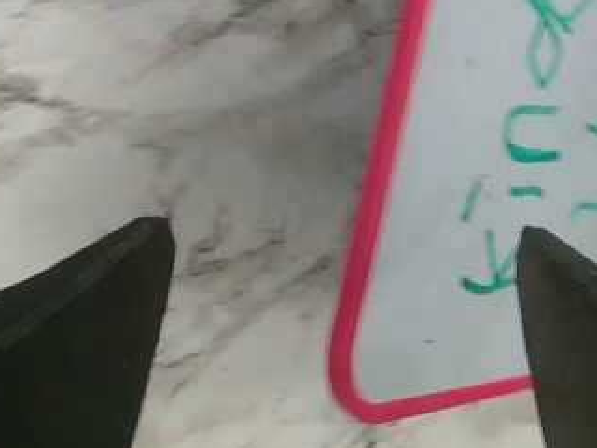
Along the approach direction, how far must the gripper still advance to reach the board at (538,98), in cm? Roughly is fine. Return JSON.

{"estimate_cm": 10}

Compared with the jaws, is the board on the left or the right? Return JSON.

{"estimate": "right"}

